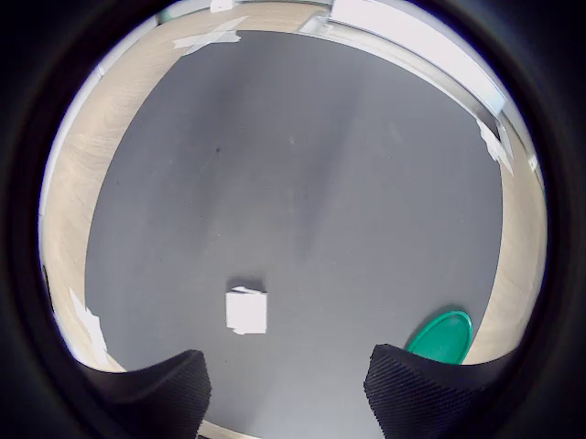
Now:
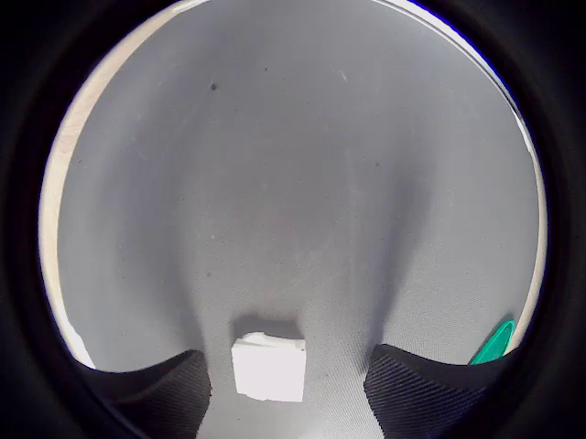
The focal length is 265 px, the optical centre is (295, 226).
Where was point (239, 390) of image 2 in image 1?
[228, 326]
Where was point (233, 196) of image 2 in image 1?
[230, 214]
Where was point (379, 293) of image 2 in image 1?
[309, 266]
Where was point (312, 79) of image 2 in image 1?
[274, 145]
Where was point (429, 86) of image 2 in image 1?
[357, 135]
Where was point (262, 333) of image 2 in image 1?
[243, 286]
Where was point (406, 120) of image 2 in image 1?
[330, 166]
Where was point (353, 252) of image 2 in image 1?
[292, 243]
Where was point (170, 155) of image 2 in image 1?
[195, 190]
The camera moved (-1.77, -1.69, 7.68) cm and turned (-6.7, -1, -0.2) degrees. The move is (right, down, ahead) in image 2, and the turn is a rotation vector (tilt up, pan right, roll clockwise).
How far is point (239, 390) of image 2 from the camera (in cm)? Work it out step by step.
Match in image 1: (228, 326)
Lens distortion: too large to triangulate
Depth ≈ 7.1 cm
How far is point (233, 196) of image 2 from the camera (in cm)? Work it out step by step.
Match in image 1: (230, 214)
Lens distortion: small
Without the rotation = (230, 214) rotated by (6.7, 1, 0.2) degrees = (234, 183)
Parallax in y = 183 − 196 = -13 px
Pixels from centre = 183 − 226 = -43 px
Depth = (focal length × move down − pixels from centre × move ahead) / parallax = (265 × (-1.69) − (-43) × 7.68) / (-13) = (-447.85 − (-330.24)) / (-13) = -117.61 / (-13) = 9.0 cm
